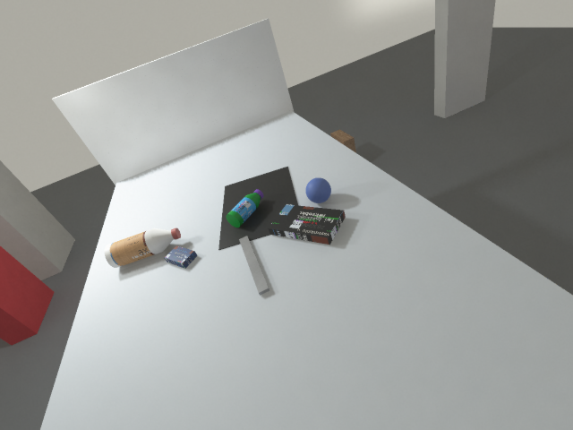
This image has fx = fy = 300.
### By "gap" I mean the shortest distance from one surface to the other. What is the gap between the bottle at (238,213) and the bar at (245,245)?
49 millimeters.

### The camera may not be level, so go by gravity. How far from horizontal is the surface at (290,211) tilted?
0 deg.

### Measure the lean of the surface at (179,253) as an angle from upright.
90 deg.

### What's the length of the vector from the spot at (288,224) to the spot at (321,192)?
119 millimeters.

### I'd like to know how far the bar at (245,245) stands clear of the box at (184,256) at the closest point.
116 millimeters.

